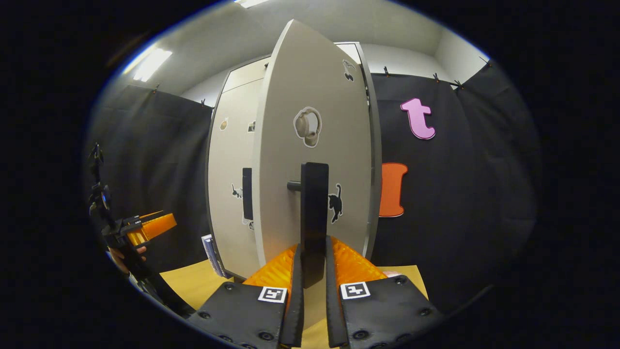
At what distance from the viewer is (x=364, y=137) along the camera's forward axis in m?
0.223

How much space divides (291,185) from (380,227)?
513 millimetres

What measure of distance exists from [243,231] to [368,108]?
35.6 cm

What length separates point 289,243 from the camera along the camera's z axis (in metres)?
0.136

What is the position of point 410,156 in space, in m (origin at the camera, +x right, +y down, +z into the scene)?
(0.361, -0.091, 0.476)

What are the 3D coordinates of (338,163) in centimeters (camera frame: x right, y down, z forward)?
(3.3, -2.1, 18.2)

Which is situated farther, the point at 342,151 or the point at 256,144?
the point at 342,151

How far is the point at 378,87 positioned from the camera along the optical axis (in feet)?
1.699

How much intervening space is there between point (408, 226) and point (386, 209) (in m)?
0.121

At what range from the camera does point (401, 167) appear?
48.9 cm

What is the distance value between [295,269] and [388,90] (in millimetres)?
729

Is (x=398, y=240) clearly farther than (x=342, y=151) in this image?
Yes

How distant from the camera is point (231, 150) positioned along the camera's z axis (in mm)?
278

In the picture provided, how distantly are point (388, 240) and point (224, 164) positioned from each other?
60.6cm

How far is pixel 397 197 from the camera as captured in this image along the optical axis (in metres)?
0.492

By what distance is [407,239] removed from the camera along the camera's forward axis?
46.6 centimetres

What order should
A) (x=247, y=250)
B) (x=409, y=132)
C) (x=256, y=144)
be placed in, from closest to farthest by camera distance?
(x=256, y=144), (x=247, y=250), (x=409, y=132)

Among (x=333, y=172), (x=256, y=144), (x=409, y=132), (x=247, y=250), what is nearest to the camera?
(x=256, y=144)

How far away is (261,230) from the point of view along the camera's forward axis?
12.0cm

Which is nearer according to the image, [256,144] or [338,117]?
[256,144]

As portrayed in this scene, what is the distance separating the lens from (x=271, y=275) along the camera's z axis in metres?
0.080

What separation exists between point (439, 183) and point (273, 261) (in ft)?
1.951

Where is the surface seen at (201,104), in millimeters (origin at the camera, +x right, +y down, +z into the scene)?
(-837, -634, 826)
